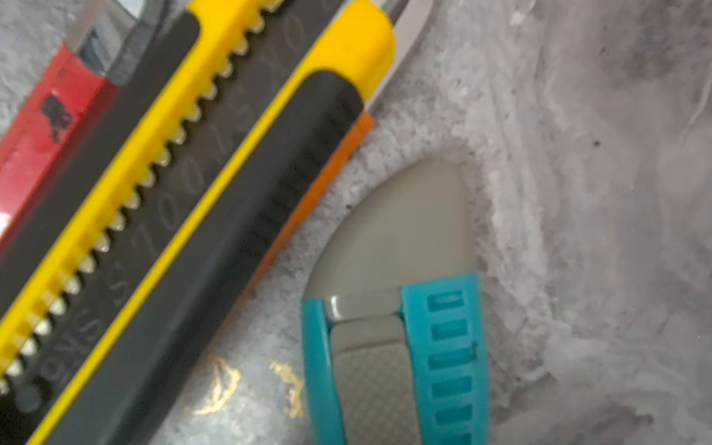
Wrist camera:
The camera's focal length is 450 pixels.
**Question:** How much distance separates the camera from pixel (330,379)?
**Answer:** About 7.8 centimetres.

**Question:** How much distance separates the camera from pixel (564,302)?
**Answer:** About 8.9 centimetres.

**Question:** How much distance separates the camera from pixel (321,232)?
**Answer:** About 9.4 centimetres.

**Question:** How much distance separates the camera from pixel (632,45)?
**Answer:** About 8.8 centimetres.

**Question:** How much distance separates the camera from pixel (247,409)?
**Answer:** About 9.5 centimetres.

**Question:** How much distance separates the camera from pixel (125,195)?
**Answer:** About 7.8 centimetres.

